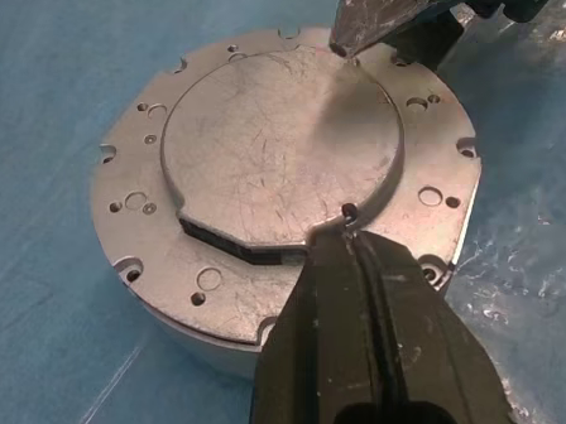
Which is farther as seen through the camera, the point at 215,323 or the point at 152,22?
the point at 152,22

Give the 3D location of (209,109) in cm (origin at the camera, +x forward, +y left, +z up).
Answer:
(12.8, 1.9, 2.6)

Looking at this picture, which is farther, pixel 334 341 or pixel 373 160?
pixel 373 160

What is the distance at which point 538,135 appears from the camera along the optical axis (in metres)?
0.164

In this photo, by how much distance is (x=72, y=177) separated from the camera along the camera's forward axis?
0.603 feet

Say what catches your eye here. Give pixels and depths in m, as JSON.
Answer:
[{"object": "lid", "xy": [282, 141], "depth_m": 0.119}]

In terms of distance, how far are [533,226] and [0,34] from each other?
0.258m

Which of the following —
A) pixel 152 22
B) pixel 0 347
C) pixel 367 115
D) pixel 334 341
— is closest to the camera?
pixel 334 341

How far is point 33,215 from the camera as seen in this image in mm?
176

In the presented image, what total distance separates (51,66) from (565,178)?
215mm

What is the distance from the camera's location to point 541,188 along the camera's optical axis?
0.151 metres

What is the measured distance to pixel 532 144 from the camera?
0.162 meters

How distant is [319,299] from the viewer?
2.79 inches

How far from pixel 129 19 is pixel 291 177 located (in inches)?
6.76

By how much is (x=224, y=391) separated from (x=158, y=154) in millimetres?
64

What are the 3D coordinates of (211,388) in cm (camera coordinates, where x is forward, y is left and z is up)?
(13.1, 1.9, -4.6)

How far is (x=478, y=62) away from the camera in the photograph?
189 millimetres

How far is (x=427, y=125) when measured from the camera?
122mm
